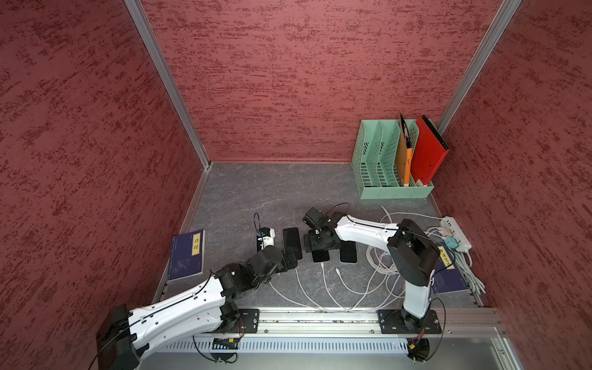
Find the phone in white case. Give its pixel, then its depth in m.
(346, 256), 0.909 m
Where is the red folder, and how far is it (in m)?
(424, 165), 0.950 m
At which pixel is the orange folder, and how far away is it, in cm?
(405, 161), 91.3 cm
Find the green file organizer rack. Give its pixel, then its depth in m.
(377, 168), 1.175 m
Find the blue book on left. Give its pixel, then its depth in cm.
(187, 253), 88.7 cm
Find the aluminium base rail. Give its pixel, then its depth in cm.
(283, 329), 74.8 cm
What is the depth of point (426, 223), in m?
1.01
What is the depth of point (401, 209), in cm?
105.5
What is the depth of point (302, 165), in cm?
123.0
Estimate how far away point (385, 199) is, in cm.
108.5
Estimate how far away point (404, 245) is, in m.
0.49
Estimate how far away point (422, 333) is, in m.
0.73
